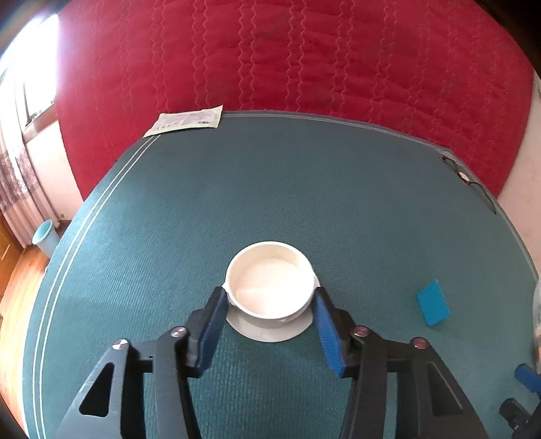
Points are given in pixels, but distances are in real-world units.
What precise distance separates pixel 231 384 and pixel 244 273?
0.229 feet

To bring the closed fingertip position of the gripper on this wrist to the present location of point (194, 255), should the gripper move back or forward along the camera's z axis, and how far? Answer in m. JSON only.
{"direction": "forward", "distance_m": 0.021}

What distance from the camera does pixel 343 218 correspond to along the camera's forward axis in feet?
0.609

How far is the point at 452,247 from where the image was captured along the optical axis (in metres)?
0.171

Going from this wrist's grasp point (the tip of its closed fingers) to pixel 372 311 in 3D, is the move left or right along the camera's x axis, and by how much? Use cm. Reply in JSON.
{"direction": "right", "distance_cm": 7.0}

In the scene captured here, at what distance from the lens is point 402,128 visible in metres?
0.402

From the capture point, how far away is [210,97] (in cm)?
36.6

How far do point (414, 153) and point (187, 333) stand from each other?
45.1cm

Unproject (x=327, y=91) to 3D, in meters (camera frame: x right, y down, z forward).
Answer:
(0.119, -0.319, 0.363)

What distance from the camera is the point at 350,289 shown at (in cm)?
14.0

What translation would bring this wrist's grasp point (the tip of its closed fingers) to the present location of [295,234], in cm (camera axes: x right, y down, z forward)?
(1.9, -3.8, 4.0)

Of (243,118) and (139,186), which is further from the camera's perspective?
(243,118)

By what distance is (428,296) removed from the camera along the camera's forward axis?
0.120 m

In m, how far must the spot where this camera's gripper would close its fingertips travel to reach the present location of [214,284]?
0.040

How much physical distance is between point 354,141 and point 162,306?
1.150 feet

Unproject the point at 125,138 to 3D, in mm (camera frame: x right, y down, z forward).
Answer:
(-387, -262, 407)

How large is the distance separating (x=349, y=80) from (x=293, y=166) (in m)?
0.311

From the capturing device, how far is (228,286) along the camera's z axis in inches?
4.47

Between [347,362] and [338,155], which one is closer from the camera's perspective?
[347,362]

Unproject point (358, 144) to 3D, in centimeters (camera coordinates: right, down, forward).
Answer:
(14.4, -15.7, 30.4)

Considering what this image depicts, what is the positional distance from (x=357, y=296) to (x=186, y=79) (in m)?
0.497

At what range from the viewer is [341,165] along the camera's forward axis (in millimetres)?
248

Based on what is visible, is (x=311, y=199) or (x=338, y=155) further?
(x=338, y=155)

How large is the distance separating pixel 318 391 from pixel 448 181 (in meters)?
0.389

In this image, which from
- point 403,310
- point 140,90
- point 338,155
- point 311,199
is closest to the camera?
point 403,310

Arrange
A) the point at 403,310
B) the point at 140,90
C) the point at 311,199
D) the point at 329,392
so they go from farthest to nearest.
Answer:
1. the point at 140,90
2. the point at 311,199
3. the point at 403,310
4. the point at 329,392

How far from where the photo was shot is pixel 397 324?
0.398 feet
